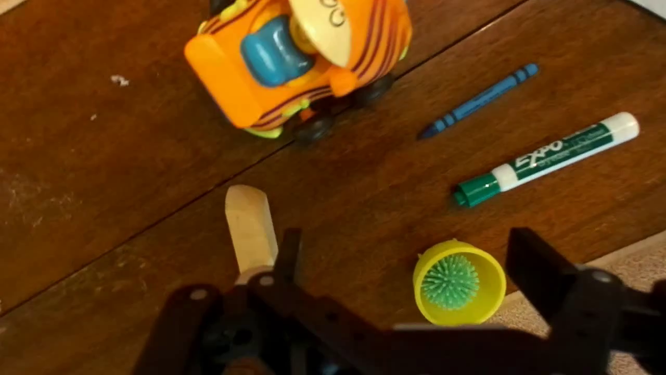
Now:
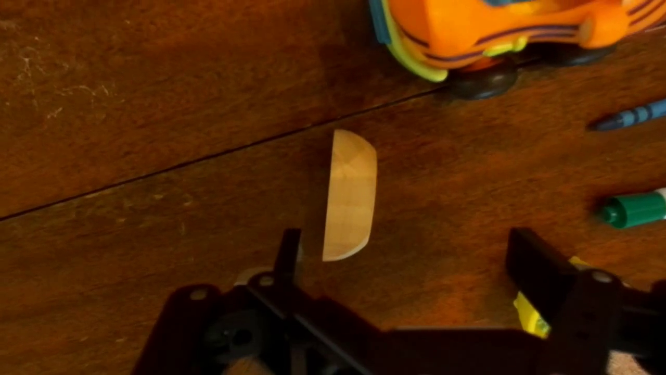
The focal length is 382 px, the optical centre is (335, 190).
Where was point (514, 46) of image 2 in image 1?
[301, 105]
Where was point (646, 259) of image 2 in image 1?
[515, 226]
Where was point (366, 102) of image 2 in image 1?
[247, 161]
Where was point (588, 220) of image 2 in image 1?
[452, 207]
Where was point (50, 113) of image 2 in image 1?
[35, 222]
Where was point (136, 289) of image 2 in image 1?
[122, 341]
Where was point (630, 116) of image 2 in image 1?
[441, 123]
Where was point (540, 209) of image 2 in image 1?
[409, 207]
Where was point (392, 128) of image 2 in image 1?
[272, 174]
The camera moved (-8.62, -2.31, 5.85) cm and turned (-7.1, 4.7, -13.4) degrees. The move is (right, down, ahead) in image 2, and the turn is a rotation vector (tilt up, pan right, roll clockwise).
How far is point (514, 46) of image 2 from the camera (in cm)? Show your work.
Same point in image 1: (301, 105)
Lens distortion: small
Without the rotation = (301, 105) rotated by (7.1, -4.7, 13.4) degrees = (295, 43)
Shift in x = 295 - 514 = -219 px
Pixels from centre = 295 - 335 = -40 px
Depth = (focal length * move right - pixels from centre * move ahead) / shift = (382 * (-8.62) - (-40) * 5.85) / (-219) = (-3292.84 - (-234)) / (-219) = -3058.84 / (-219) = 14.0 cm
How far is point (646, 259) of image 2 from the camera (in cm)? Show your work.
Same point in image 1: (515, 226)
Lens distortion: small
Without the rotation = (515, 226) rotated by (7.1, -4.7, 13.4) degrees = (470, 214)
Shift in x = 470 - 646 = -176 px
Pixels from centre = 470 - 335 = 135 px
Depth = (focal length * move right - pixels from centre * move ahead) / shift = (382 * (-8.62) - 135 * 5.85) / (-176) = (-3292.84 - 789.75) / (-176) = -4082.59 / (-176) = 23.2 cm
